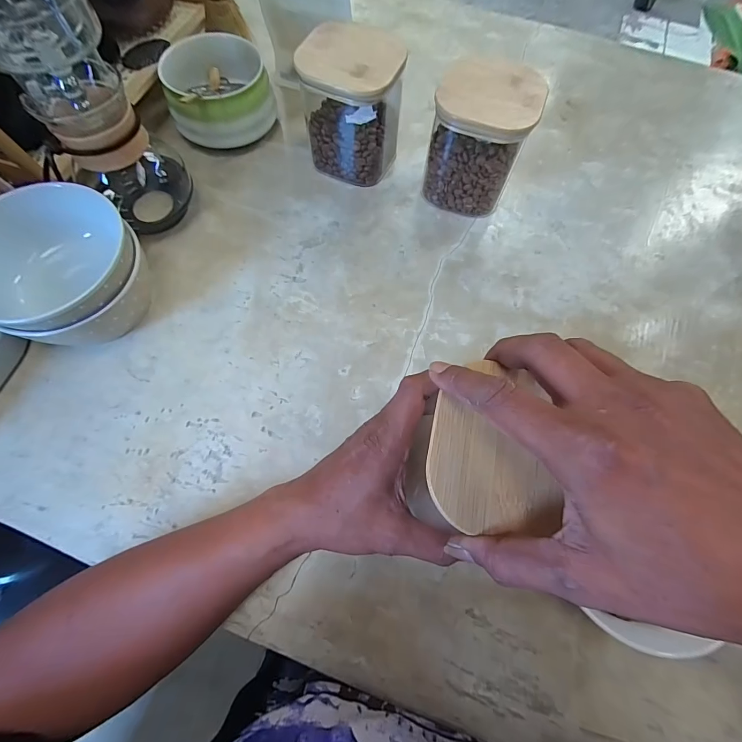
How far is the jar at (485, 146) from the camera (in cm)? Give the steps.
Edge pixels: (502, 60), (459, 215)
Real size ~ 17.7 cm
Size in pixels = sqrt((502 - 459)**2 + (215 - 60)**2) = 161 px
Focal length ~ 360 px
Distance from the camera = focal length * real size / size in pixels = 360 * 17.7 / 161 = 39.6 cm
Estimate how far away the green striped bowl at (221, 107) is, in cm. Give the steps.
Edge pixels: (163, 90), (273, 90)
Real size ~ 13.5 cm
Size in pixels = 273 - 163 = 110 px
Distance from the camera = focal length * real size / size in pixels = 360 * 13.5 / 110 = 44.2 cm
